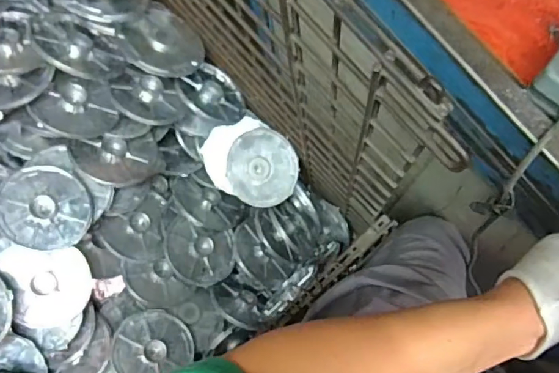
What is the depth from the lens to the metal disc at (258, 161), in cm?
88.3
